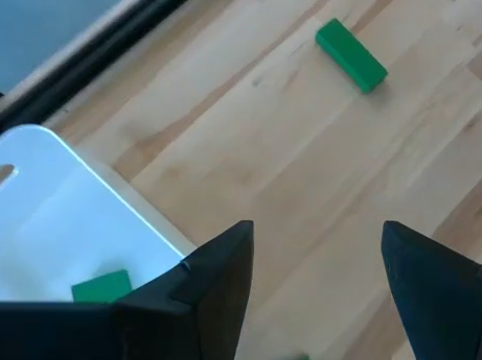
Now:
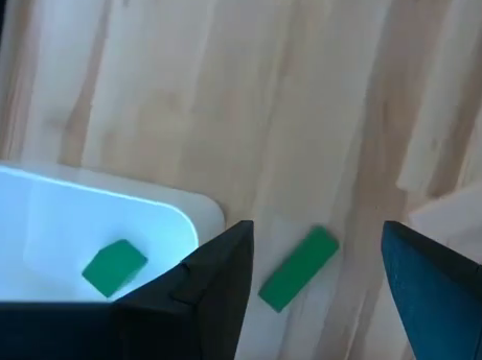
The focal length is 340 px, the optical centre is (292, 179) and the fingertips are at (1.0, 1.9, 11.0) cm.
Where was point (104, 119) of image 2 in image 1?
[177, 157]
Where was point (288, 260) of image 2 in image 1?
out of view
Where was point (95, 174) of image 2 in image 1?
[139, 197]
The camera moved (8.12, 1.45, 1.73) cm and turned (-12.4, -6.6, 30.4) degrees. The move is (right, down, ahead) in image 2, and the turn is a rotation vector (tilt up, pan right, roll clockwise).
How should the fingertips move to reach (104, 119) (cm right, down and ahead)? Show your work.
In image 1: (177, 157)
Lens distortion: small
Without the rotation = (177, 157) rotated by (12.4, 6.6, -30.4) degrees = (202, 138)
Parallax in x = 202 - 104 = 98 px
Pixels from centre = 202 - 292 = -90 px
Depth = (focal length * move right - pixels from centre * move ahead) / parallax = (340 * 8.12 - (-90) * 1.73) / 98 = (2760.8 - (-155.7)) / 98 = 2916.5 / 98 = 29.8 cm
Right of the camera ≈ -16.7 cm
Down from the camera ≈ -5.3 cm
Offset = (right, down, depth) - fingertips = (-16.7, -5.3, 29.8) - (1.0, 1.9, 11.0) = (-17.7, -7.2, 18.8) cm
Is that point where the fingertips would close? no
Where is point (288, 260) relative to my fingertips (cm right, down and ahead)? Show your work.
In image 1: out of view, so can't triangulate
Estimated depth ≈ 27.3 cm
Right of the camera = (x - centre x) * depth / focal length = (288 - 292) * 27.3 / 340 = -0.3 cm
Down from the camera = (y - centre y) * depth / focal length = (260 - 179) * 27.3 / 340 = 6.5 cm
Offset = (right, down, depth) - fingertips = (-0.3, 6.5, 27.3) - (1.0, 1.9, 11.0) = (-1.3, 4.6, 16.3) cm
Is that point where the fingertips would close? no
